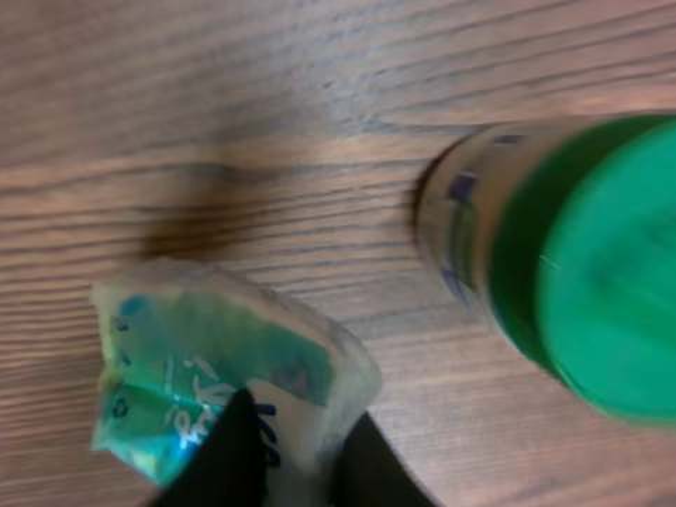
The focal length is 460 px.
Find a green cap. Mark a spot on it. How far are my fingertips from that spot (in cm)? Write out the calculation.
Where the fingertips would meet: pixel (288, 416), depth: about 9.5 cm
Green cap: pixel (637, 283), depth: about 9.0 cm
Ahead = object depth - fingertip depth = 9.0 - 9.5 = -0.5 cm
Right of the fingertips: about 6.9 cm
Down from the fingertips: about -2.8 cm
Total distance = sqrt(ahead^2 + right^2 + down^2) = sqrt((-0.5)^2 + 6.9^2 + (-2.8)^2) = 7.5 cm
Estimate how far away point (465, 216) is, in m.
0.12
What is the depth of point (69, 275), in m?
0.17
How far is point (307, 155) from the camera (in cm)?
16.4
